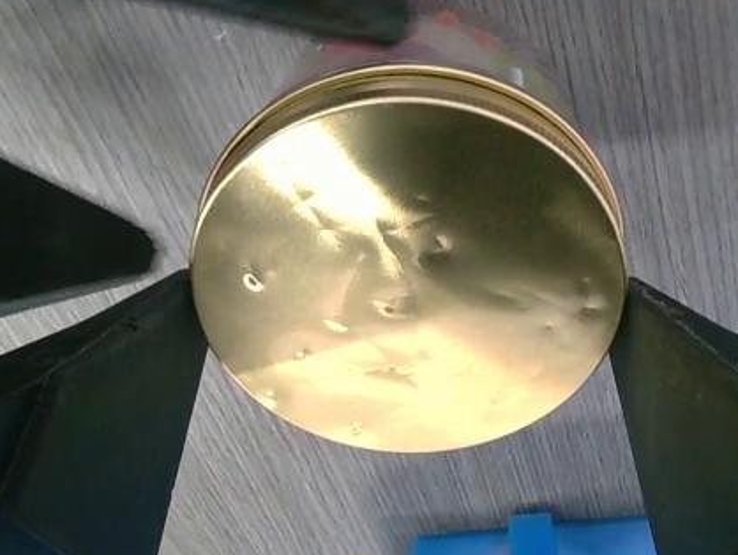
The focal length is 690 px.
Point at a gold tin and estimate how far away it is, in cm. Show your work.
Location: (408, 260)
Endpoints: (194, 242), (625, 270)
Span in pixels = √((625 - 194)² + (270 - 242)²) = 432 px
Physical span ≈ 7.7 cm
Depth = focal length · physical span / span in pixels = 690 · 7.7 / 432 = 12.3 cm
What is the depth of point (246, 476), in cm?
26.0
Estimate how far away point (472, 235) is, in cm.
11.9
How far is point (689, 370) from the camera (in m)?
0.104
